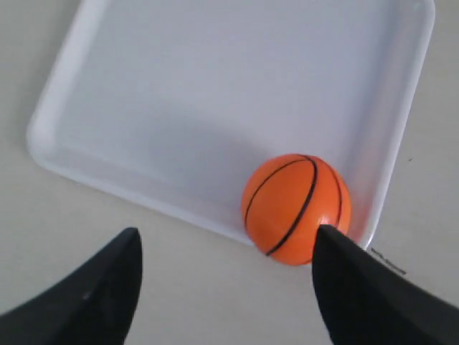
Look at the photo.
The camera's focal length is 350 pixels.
Question: How far is the ball at (295,209) displaced sideways from the gripper fingers? Use inches.
Answer: right: 1.2

Question: Determine the axial distance between the fingertips and the ball at (295,209). Use inches.
Answer: 1.6

